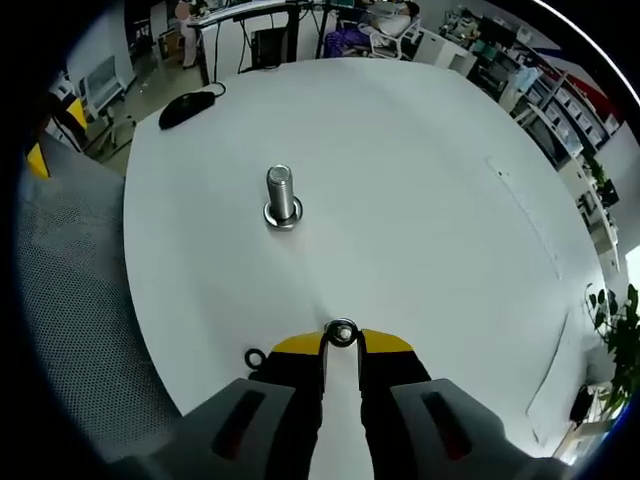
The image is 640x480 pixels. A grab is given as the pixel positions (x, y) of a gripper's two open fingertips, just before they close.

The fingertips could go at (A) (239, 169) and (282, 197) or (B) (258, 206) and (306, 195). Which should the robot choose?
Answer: B

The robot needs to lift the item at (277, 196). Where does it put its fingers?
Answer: [[257, 183], [306, 215]]

